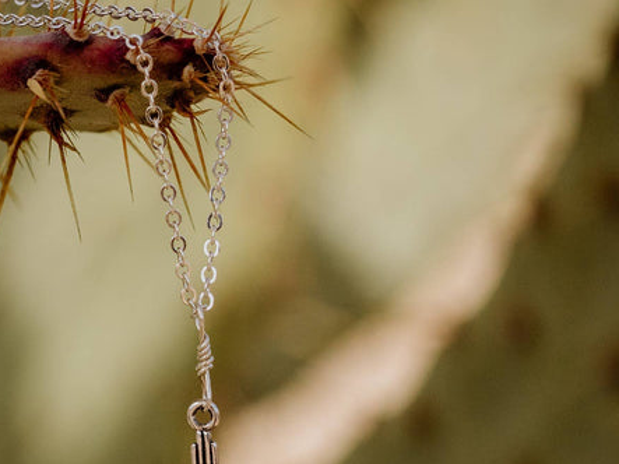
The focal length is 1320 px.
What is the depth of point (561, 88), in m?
0.250
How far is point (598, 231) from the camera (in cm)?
24.4
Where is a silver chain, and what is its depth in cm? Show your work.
Pixel: (171, 197)
Edge pixels: (137, 35), (210, 404)
Size in pixels = √((210 − 137)² + (404 − 35)²) = 376 px
Real size ≈ 4.5 cm
Distance from the camera = focal length × real size ÷ size in pixels = 1320 × 4.5 ÷ 376 = 15.8 cm
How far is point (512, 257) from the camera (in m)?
0.250
